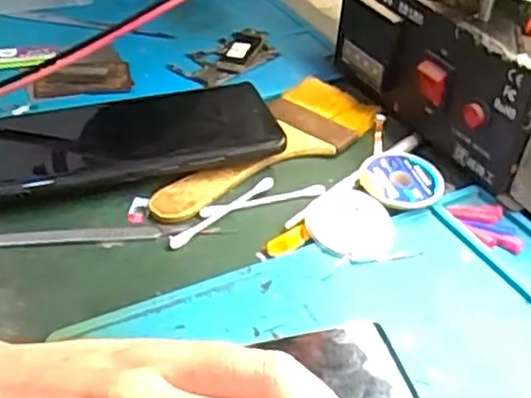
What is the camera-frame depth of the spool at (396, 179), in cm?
38.5
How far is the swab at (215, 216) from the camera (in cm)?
36.4
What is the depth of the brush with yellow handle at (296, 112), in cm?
41.1
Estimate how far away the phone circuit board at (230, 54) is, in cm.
49.7
